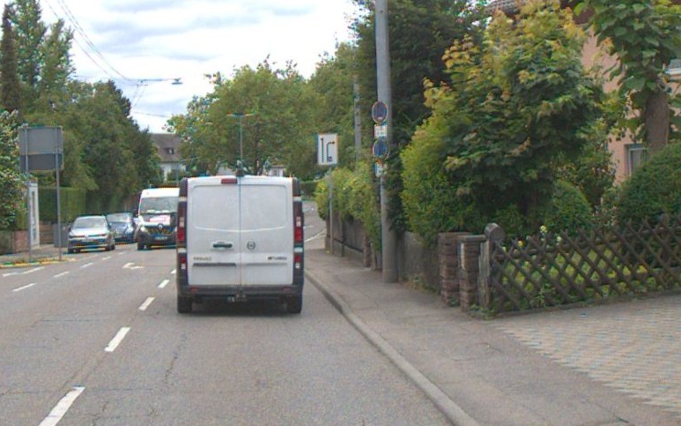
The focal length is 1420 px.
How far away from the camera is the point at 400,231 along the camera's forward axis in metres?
26.4

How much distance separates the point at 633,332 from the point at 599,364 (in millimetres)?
1972

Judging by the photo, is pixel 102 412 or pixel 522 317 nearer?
pixel 102 412

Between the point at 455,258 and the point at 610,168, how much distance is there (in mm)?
13595

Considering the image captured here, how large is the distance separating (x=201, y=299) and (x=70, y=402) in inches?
350

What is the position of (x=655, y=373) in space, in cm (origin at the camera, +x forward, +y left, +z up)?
(1215, -264, -129)

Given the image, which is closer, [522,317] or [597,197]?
[522,317]

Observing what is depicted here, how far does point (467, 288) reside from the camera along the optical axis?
1919cm

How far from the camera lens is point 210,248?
64.6ft

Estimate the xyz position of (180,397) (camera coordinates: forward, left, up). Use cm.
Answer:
(1156, 131, -143)

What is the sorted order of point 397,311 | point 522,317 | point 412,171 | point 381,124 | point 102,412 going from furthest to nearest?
1. point 381,124
2. point 412,171
3. point 397,311
4. point 522,317
5. point 102,412

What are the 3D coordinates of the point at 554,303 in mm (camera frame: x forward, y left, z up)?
(17823, -2647, -1073)

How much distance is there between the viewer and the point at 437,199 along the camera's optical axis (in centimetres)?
2174

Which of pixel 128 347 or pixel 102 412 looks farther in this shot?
pixel 128 347

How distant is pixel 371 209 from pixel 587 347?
1605cm

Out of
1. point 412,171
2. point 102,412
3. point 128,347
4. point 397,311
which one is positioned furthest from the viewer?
point 412,171

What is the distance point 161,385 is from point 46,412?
6.03 feet

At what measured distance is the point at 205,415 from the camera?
34.5 ft

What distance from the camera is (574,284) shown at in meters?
17.8

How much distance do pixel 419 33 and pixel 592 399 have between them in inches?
638

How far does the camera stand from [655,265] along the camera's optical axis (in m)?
17.8

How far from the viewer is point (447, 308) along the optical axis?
66.6ft

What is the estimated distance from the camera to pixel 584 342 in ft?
48.1
